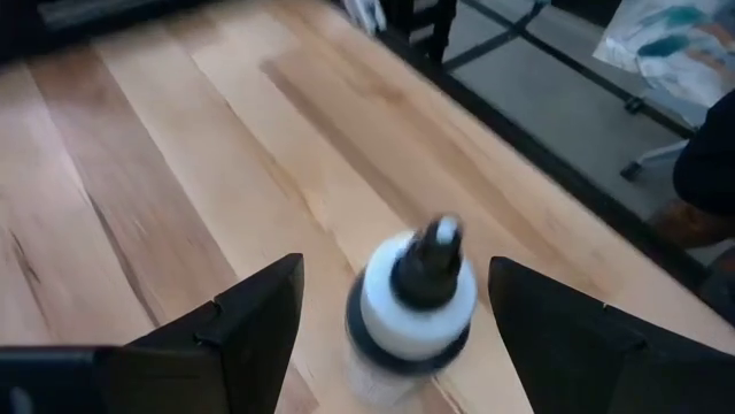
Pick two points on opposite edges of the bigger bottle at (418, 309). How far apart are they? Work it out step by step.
Physical span ≈ 3.3 cm
Opposite edges: (346, 313), (474, 307)
Apparent span = √((474 − 346)² + (313 − 307)²) = 128 px
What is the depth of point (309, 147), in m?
0.23
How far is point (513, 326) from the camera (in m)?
0.09
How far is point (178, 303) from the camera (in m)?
0.17
